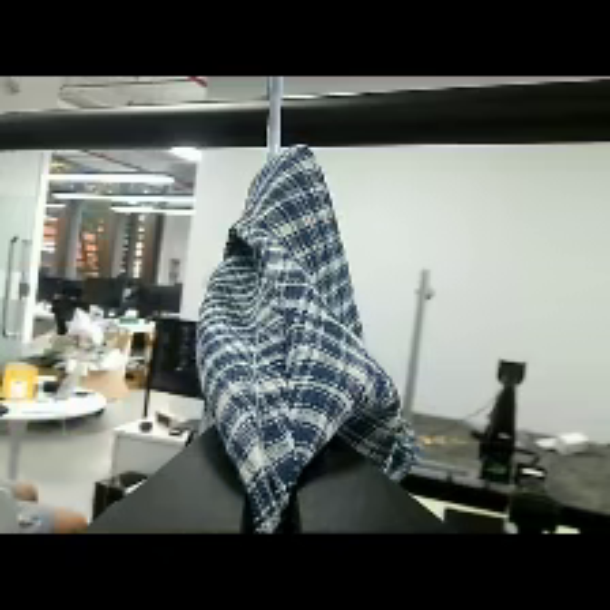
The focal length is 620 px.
### What is the distance between the camera and the spot at x=396, y=499 (mm)? Return JSON.
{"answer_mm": 94}

### Using depth, how far is the spot at x=396, y=499 from the spot at x=311, y=494 (mm)? Return JSON.
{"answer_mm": 13}

### what is distance of the spot at x=377, y=513 to the camera
Give it in mm. Return JSON.
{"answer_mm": 95}

### Give the 3D distance separating the spot at x=175, y=507 and the spot at x=377, y=513. Give it in mm. Return JSON.
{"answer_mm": 32}

### Determine whether the spot at x=368, y=502 is positioned at a distance of less than 130 mm from the camera. Return JSON.
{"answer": true}

### What's the distance from my viewpoint to the spot at x=175, y=507 (mm)? Return JSON.
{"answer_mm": 101}

